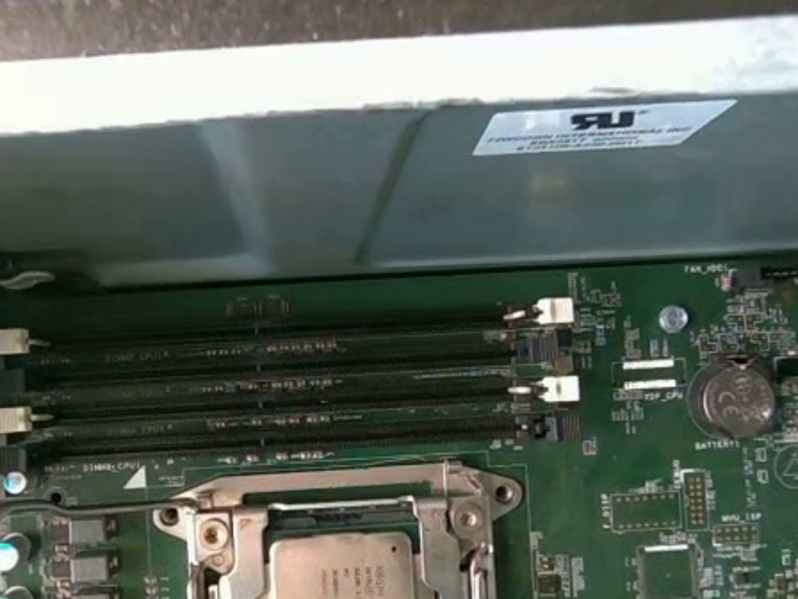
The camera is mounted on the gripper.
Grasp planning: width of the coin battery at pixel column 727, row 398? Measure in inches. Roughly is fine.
1 in

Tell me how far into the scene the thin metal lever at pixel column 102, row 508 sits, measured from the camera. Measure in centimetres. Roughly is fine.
18 cm

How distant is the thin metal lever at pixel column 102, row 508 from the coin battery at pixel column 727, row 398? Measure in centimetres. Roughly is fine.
17 cm

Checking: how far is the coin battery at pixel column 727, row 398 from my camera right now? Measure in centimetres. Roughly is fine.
19 cm

